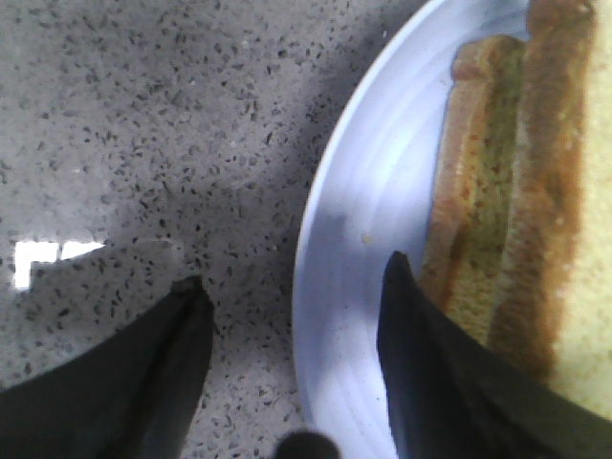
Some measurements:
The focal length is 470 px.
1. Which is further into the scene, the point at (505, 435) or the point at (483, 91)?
point at (483, 91)
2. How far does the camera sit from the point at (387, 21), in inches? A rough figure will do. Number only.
6
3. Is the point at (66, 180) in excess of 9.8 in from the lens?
no
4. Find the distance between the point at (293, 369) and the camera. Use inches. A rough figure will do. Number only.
6
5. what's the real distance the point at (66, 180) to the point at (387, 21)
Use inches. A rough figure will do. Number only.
4
